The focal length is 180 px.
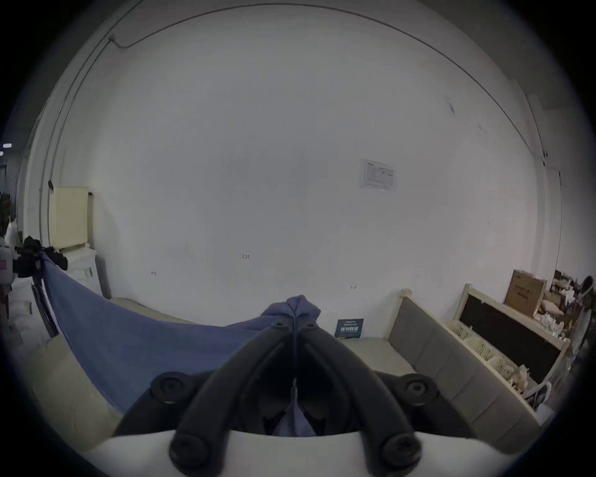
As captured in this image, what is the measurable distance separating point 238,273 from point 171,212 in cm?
53.1

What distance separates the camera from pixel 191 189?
823 millimetres

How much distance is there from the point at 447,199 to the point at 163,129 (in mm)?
1917

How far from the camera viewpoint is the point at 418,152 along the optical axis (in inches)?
33.62

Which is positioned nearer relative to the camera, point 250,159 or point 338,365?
point 338,365

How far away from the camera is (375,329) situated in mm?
999

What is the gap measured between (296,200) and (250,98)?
654 mm

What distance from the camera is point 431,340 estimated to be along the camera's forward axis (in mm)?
575

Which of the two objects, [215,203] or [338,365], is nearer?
[338,365]

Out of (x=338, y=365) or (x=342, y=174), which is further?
(x=342, y=174)

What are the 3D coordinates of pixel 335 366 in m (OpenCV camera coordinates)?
(0.015, 0.051, 0.057)

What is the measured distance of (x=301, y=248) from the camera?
2.955 ft

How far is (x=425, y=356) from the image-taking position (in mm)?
567

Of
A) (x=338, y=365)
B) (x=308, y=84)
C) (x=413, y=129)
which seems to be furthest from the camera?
(x=413, y=129)

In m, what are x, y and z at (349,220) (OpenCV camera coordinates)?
(0.272, -0.094, 0.896)

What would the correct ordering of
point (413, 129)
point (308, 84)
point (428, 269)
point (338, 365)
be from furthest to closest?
point (428, 269) > point (413, 129) > point (308, 84) > point (338, 365)

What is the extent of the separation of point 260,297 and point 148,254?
2.543 feet

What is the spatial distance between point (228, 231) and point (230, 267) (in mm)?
196

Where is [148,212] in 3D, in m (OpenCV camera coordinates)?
(-0.914, -0.159, 0.821)

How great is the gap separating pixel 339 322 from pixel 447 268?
0.895m

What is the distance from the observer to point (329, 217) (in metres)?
0.887

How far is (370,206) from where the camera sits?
0.890 m

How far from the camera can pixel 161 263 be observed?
868 millimetres
